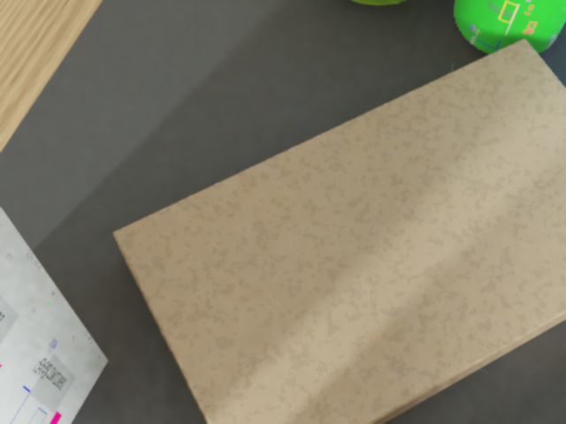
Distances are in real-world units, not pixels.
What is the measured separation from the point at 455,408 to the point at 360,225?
8.3 cm

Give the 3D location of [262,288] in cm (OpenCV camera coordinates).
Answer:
(-0.8, 3.0, 32.2)

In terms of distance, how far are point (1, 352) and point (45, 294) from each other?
2.1cm

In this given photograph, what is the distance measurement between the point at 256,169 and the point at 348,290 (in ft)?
0.212

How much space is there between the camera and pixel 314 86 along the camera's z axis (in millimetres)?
393

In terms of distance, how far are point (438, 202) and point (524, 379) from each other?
81mm

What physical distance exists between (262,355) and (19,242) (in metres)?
0.123

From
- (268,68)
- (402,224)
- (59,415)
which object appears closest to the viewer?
(59,415)

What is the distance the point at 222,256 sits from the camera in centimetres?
32.7

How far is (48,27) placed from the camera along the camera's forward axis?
1234mm

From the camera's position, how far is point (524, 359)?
340mm

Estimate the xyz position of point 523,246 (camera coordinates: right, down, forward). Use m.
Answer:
(0.097, 0.014, 0.331)

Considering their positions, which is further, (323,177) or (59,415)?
(323,177)

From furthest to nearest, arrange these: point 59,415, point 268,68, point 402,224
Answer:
point 268,68, point 402,224, point 59,415

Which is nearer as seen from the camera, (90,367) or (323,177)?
(90,367)

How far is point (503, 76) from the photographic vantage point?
0.365 meters

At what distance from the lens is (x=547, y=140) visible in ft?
1.155

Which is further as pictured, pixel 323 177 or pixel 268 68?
pixel 268 68

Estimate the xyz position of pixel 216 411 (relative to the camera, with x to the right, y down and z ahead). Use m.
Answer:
(-0.025, 0.073, 0.302)

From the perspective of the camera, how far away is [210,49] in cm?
40.0

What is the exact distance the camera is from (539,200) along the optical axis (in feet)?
1.116

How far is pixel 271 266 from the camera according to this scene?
1.068ft

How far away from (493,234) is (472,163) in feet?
0.108
